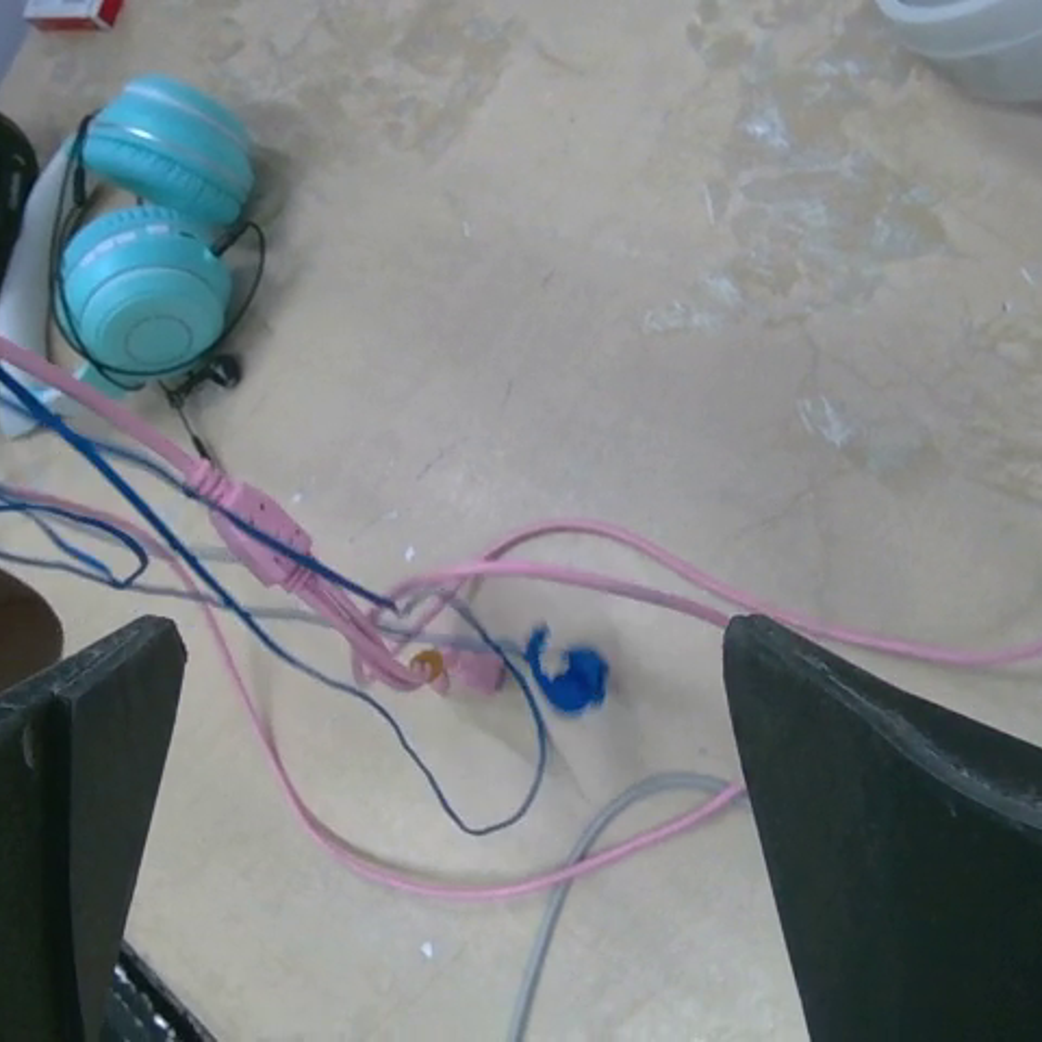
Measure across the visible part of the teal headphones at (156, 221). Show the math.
Real size ≈ 15.2 cm
Edge pixels: (132, 386), (177, 81)
Size in the image = √((177 - 132)² + (386 - 81)²) = 308 px
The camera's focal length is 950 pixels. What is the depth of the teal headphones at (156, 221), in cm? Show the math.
Depth = focal length · real size / size in the image = 950 · 15.2 / 308 = 46.9 cm
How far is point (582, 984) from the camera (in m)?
0.351
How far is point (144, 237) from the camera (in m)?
0.445
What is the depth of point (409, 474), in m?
0.433
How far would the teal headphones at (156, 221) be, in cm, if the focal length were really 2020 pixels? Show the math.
Depth = focal length · real size / size in the image = 2020 · 15.2 / 308 = 99.7 cm
